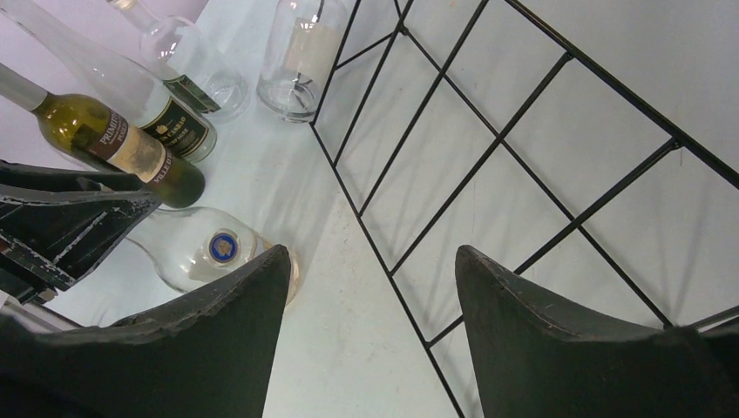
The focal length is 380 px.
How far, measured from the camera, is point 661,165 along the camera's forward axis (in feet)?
1.254

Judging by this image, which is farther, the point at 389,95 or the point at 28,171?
the point at 389,95

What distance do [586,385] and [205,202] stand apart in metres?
0.591

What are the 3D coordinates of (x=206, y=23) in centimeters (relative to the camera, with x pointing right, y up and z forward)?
(-35.1, 39.1, 78.3)

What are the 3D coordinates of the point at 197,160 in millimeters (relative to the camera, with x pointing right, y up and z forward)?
(-283, 79, 603)

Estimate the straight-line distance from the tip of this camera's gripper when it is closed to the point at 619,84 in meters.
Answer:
0.184

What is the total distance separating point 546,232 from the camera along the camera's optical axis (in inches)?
15.46

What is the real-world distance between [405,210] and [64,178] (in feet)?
1.066

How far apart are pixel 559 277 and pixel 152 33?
58.5 cm

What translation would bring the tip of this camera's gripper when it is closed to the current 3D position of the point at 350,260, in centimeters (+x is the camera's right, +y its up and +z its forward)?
(-2.6, -4.4, 30.4)

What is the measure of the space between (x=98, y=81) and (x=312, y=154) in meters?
0.281

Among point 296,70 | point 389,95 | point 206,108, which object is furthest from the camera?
point 206,108

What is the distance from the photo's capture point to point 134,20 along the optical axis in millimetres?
481

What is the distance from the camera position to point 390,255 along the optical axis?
44.0cm

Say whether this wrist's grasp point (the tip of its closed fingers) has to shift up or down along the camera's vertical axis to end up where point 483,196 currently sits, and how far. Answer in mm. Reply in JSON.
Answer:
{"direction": "up", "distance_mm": 33}

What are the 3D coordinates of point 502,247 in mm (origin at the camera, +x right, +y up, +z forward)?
(139, -41, 402)

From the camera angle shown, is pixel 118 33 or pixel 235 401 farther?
pixel 118 33

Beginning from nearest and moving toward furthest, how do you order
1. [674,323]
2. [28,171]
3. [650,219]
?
1. [28,171]
2. [674,323]
3. [650,219]

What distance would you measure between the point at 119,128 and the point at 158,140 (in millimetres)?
95

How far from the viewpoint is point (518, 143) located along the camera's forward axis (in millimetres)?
444

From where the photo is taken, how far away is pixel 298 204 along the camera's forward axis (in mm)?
513

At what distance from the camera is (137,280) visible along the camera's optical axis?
0.551 meters

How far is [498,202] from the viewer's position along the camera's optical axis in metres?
0.424

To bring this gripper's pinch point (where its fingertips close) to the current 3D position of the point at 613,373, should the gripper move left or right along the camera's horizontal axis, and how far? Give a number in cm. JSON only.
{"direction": "right", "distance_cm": 3.4}

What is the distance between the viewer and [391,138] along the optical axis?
1.665ft

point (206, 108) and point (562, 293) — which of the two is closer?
point (562, 293)

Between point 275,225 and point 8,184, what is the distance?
11.40 inches
